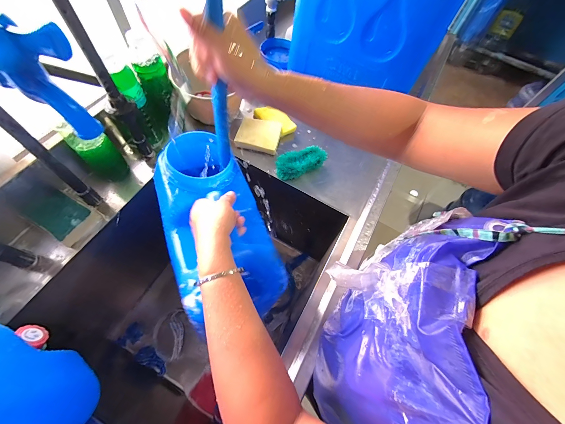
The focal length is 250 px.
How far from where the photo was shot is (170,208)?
41.7cm

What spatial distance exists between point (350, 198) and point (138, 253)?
0.677 metres

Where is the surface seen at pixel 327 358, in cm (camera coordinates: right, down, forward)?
(6.2, 20.0, 34.7)

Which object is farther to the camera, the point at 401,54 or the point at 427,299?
the point at 401,54

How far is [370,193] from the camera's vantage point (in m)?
0.606

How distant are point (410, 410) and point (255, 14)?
0.934m

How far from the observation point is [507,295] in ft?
0.621

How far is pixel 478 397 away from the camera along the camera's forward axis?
15.9 centimetres

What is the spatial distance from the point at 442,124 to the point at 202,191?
13.94 inches

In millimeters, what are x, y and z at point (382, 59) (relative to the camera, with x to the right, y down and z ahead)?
(217, -332, 553)

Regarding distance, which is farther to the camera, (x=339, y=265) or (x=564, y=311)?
(x=339, y=265)

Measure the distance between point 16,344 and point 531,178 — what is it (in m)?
0.567

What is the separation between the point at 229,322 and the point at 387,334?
6.04 inches

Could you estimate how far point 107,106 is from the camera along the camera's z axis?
457mm

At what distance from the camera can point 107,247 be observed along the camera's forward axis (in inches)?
30.54

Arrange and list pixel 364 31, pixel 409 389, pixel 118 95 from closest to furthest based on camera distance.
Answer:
pixel 409 389, pixel 118 95, pixel 364 31

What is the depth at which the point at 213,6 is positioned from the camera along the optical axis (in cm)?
25.1

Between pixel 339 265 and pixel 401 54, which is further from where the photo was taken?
pixel 401 54

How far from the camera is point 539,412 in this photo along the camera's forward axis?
5.35 inches

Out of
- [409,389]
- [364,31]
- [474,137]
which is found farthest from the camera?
[364,31]

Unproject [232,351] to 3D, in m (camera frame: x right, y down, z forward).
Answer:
(-0.049, 0.138, 0.251)

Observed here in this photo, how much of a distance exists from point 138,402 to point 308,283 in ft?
1.769

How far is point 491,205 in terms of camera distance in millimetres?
266
